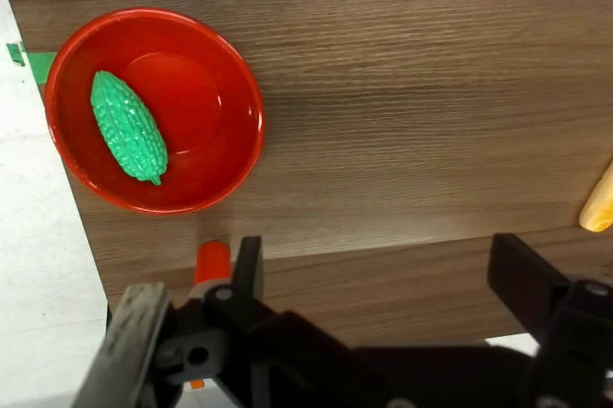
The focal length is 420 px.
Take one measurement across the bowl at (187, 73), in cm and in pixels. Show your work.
Physical span ≈ 15.5 cm
Edges: (47, 119), (261, 101)
Span in pixels = √((261 − 47)² + (119 − 101)²) = 215 px
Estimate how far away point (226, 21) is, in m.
0.335
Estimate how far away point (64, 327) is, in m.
1.248
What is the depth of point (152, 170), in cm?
34.4
